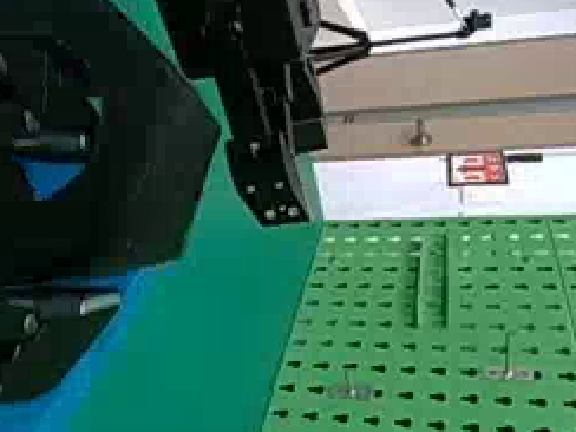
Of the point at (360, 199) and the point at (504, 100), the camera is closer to the point at (360, 199).
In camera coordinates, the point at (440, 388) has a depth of 2.6 feet.
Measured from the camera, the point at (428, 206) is 4.6 feet away.
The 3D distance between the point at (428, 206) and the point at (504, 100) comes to 2.4 feet.
